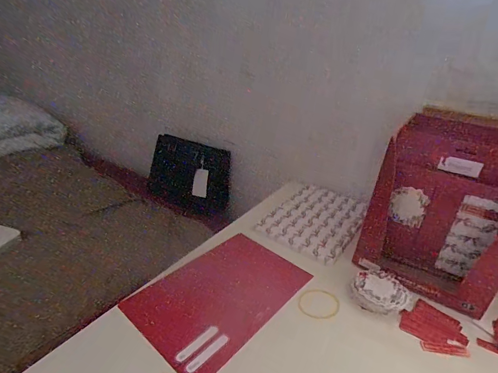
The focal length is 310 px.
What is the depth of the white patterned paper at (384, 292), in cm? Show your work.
Opposite edges: (352, 293), (410, 293)
Actual span ~ 9.1 cm
Span in the image = 410 - 352 = 58 px
Depth = focal length * actual span / span in the image = 310 * 9.1 / 58 = 48.6 cm
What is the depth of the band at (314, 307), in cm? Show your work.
Opposite edges: (297, 304), (339, 304)
Actual span ~ 6.4 cm
Span in the image = 339 - 297 = 42 px
Depth = focal length * actual span / span in the image = 310 * 6.4 / 42 = 47.2 cm
